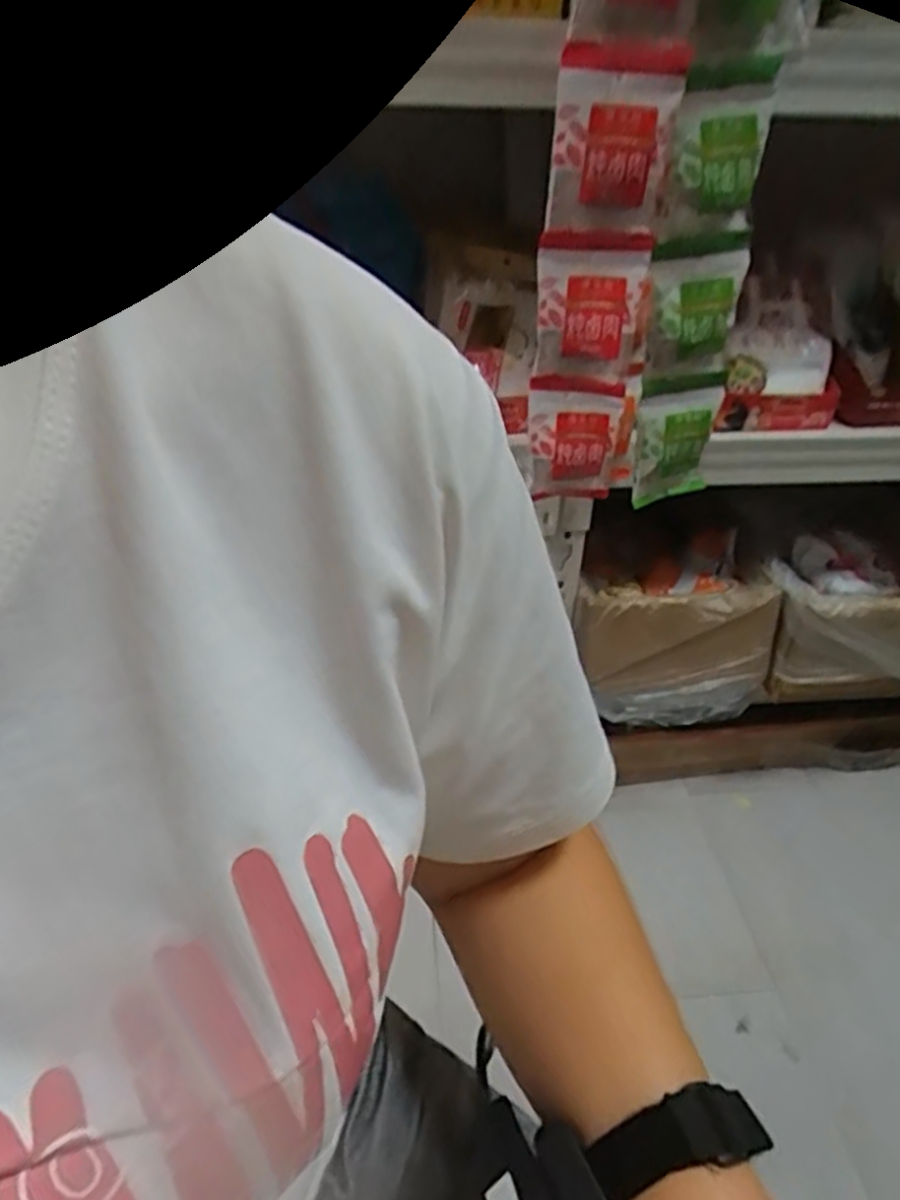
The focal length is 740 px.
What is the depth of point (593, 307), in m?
0.631
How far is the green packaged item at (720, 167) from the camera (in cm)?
58.6
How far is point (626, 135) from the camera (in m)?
0.551
